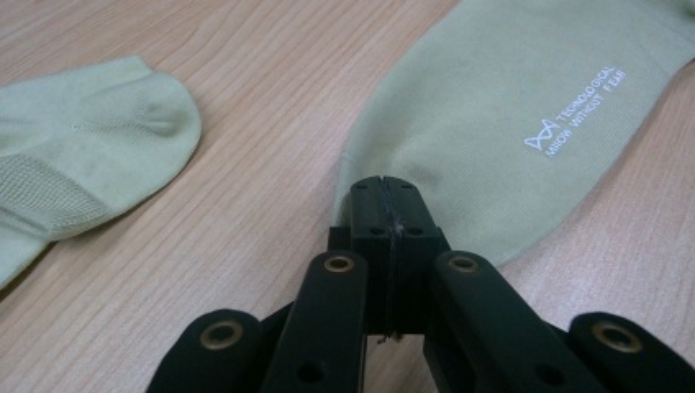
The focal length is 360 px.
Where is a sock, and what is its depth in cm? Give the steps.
Pixel: (505, 112)
Endpoints: (420, 39), (596, 182)
Size in pixels = √((596 − 420)² + (182 − 39)²) = 227 px
Physical size ≈ 7.8 cm
Depth = focal length × physical size ÷ size in pixels = 360 × 7.8 ÷ 227 = 12.4 cm
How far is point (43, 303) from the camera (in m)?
0.112
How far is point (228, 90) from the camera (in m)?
0.148
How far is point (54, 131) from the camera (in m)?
0.133
